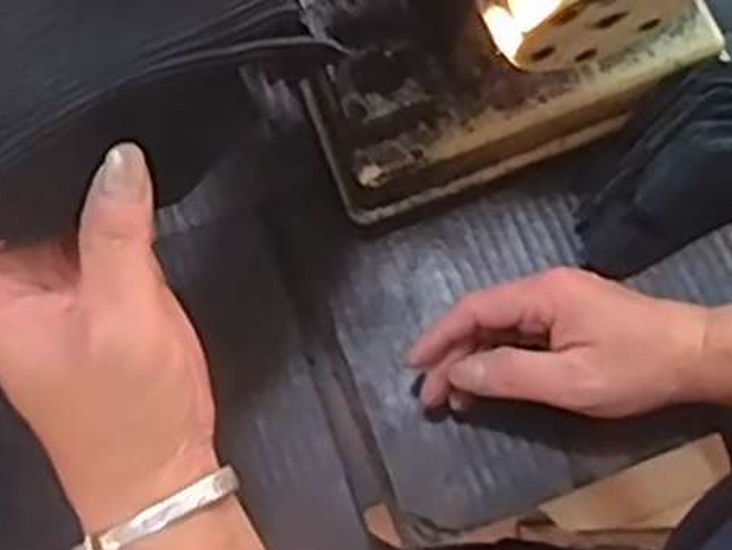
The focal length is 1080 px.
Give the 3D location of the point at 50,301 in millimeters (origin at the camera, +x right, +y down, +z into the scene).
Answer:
(-98, 7, 347)

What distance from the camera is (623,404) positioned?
0.492 metres

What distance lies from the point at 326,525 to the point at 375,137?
190mm

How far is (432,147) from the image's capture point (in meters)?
0.532

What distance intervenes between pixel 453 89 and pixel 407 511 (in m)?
0.208

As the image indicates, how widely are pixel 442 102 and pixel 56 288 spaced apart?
0.776 ft

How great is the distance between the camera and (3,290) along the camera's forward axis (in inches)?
13.71

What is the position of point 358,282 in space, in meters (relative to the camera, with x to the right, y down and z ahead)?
(-0.003, 0.003, 0.579)

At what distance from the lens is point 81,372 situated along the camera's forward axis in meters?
0.338

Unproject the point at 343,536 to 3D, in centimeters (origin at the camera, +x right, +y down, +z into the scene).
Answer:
(-1.0, 12.5, 54.0)

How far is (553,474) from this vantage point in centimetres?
54.6

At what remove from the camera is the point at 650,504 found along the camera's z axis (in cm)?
119.9

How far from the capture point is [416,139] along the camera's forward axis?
20.91 inches

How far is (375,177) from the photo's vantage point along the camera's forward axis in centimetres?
53.1

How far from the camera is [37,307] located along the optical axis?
0.347 meters

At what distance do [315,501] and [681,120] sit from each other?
10.23 inches

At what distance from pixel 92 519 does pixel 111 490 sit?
1.1 centimetres
